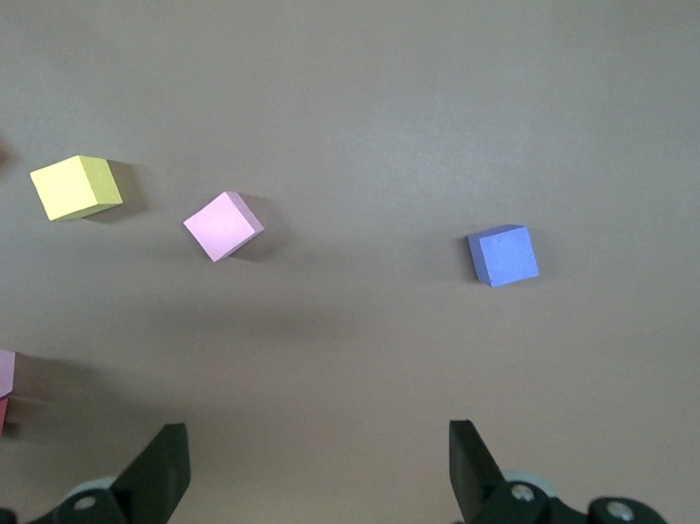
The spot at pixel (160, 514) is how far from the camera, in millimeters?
124 mm
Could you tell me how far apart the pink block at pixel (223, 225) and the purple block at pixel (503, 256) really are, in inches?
13.0 in
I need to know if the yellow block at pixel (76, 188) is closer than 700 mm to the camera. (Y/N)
Y
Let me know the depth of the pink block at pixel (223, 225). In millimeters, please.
518 mm
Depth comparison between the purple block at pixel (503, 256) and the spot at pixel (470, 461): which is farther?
the purple block at pixel (503, 256)
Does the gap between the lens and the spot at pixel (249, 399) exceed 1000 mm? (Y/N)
N
